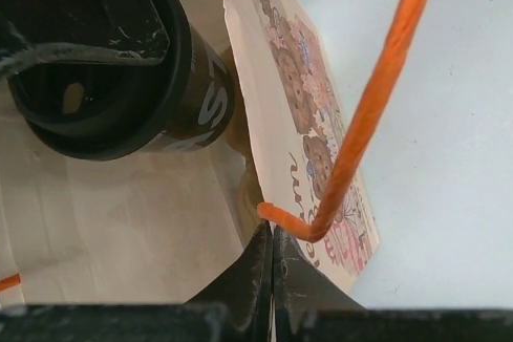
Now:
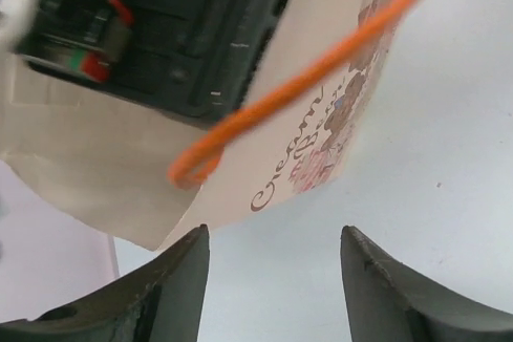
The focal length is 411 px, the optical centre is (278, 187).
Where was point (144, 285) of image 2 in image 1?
on the gripper
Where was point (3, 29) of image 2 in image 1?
moved
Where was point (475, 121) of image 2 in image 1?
[388, 157]
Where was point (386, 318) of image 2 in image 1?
on the gripper
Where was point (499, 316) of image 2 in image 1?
on the gripper
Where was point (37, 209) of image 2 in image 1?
out of view
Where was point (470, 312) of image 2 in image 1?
on the gripper
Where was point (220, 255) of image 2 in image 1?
out of view
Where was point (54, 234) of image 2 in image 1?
out of view
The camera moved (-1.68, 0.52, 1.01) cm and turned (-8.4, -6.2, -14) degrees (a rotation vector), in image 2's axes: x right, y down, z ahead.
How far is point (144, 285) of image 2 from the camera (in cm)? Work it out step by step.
Match in image 1: it moves with the camera, so can't triangulate
Estimated depth ≈ 9.1 cm
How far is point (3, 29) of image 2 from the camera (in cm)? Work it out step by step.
Match in image 1: it moved, so can't triangulate
Estimated depth ≈ 9.5 cm
